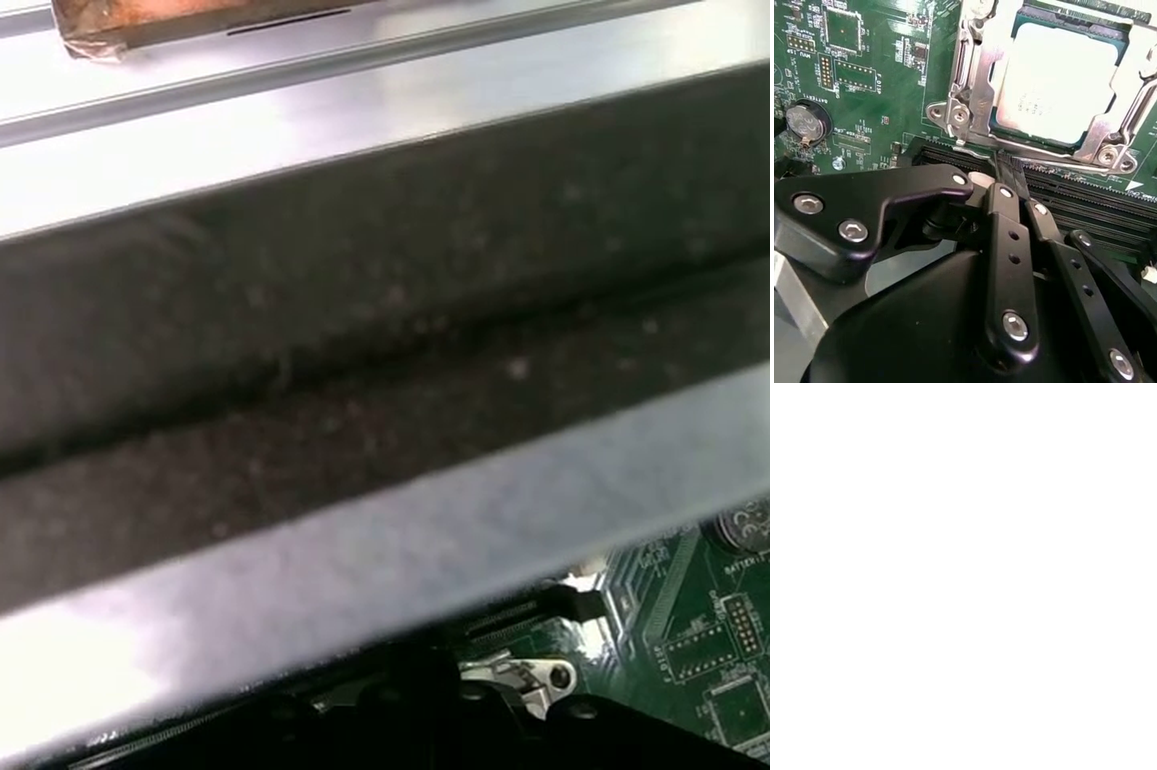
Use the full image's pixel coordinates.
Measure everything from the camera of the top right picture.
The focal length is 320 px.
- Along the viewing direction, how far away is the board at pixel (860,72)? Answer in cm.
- Roughly 15 cm.
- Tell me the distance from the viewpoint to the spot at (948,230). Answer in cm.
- Somewhere near 11 cm.
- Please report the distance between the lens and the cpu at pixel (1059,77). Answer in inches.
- Roughly 5 in from the viewpoint.
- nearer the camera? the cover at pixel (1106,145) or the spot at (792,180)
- The spot at (792,180) is closer.
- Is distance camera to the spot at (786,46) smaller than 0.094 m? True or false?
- false
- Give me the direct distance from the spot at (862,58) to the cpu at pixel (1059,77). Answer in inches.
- I'd say 3 in.
